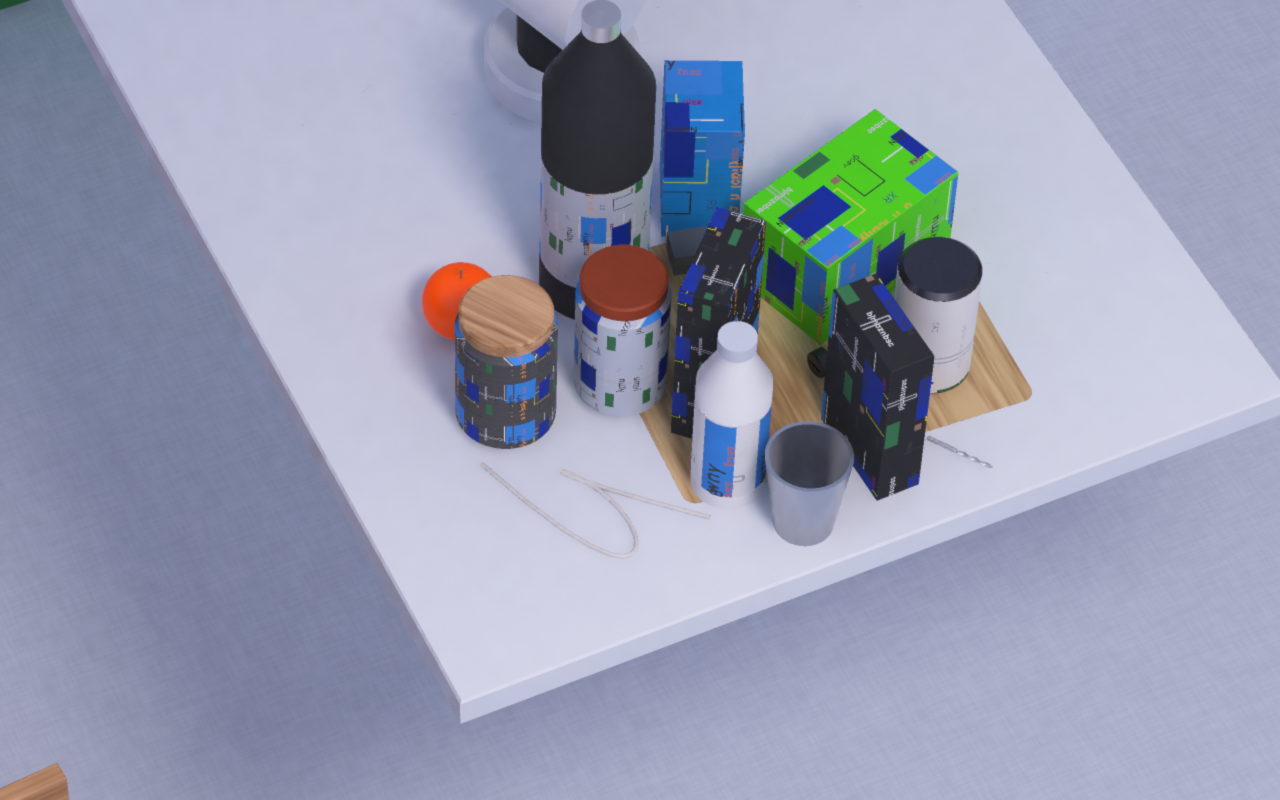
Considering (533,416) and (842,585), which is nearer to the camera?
(533,416)

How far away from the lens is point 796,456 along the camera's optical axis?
3.511 metres

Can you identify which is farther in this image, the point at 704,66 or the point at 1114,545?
the point at 1114,545

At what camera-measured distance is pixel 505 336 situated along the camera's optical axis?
3.476 metres

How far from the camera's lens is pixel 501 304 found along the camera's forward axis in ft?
11.468

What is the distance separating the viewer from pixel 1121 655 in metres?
4.339

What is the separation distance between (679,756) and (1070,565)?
0.444 meters

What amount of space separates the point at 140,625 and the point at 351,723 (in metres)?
0.232

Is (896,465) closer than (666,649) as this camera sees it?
Yes

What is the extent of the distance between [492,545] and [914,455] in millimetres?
334

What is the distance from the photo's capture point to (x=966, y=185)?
12.326 ft

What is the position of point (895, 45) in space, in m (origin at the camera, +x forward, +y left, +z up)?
(3.854, -0.216, 0.300)

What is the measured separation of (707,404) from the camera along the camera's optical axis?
3.450 metres

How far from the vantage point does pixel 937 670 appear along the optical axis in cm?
432.2

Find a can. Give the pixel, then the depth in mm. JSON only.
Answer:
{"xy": [942, 303], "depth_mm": 3525}

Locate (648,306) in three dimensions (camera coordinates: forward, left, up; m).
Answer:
(3.495, -0.007, 0.072)

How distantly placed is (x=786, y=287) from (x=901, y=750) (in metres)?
0.766

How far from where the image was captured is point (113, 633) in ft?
14.180
